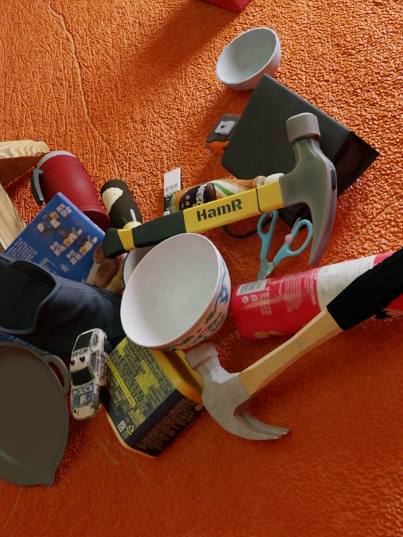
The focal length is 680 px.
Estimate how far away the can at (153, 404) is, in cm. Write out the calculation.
Edge pixels: (152, 350), (152, 457)
True size across the line of sight: about 13.0 cm
Apparent size = 457 - 350 = 107 px
Depth = focal length * true size / apparent size = 680 * 13.0 / 107 = 82.6 cm
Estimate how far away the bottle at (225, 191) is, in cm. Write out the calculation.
Edge pixels: (170, 205), (282, 173)
True size across the line of sight: about 14.9 cm
Apparent size = sqrt((282 - 170)^2 + (205 - 173)^2) = 116 px
Depth = focal length * true size / apparent size = 680 * 14.9 / 116 = 87.3 cm
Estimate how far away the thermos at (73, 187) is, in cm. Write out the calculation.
Edge pixels: (30, 186), (109, 217)
True size across the line of sight: about 13.4 cm
Apparent size = sqrt((109 - 30)^2 + (217 - 186)^2) = 85 px
Depth = focal length * true size / apparent size = 680 * 13.4 / 85 = 107.2 cm
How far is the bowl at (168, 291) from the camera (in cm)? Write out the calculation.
Edge pixels: (180, 234), (179, 350)
True size across the line of sight: about 13.6 cm
Apparent size = sqrt((180 - 179)^2 + (350 - 234)^2) = 116 px
Depth = focal length * true size / apparent size = 680 * 13.6 / 116 = 79.7 cm
